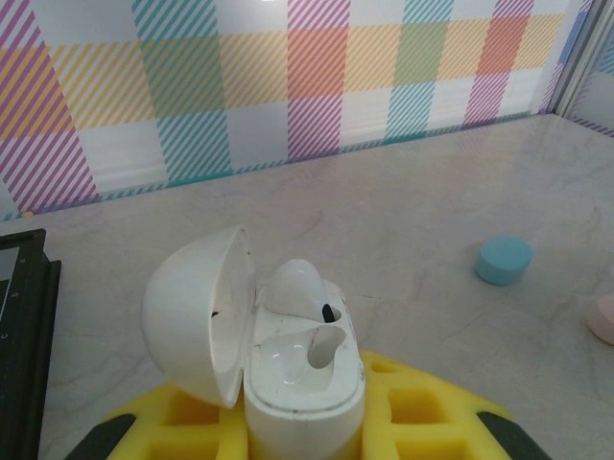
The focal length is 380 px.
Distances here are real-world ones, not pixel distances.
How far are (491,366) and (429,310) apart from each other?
6.5 cm

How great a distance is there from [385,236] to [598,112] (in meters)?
0.624

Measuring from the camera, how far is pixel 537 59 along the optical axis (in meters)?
0.688

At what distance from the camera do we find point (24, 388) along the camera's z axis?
243mm

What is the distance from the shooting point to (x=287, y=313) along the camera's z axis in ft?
0.253

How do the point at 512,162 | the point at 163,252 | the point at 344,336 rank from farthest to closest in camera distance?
the point at 512,162, the point at 163,252, the point at 344,336

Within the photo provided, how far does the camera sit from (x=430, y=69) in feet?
1.944

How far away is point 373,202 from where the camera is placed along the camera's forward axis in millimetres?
467

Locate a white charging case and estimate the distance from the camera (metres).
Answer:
(305, 383), 0.060 metres

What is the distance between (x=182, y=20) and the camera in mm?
411

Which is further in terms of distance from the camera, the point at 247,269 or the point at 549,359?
the point at 549,359

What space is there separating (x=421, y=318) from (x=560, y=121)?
1.992 feet

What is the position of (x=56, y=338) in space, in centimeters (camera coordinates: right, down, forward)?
(-19.7, 8.7, 30.0)

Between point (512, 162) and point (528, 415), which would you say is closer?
point (528, 415)

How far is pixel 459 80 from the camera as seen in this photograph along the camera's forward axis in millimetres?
630

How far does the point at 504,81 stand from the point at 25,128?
74.3 cm

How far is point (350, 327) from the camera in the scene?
7.5 centimetres

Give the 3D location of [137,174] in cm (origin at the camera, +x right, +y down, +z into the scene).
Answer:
(-21.2, -7.3, 48.5)
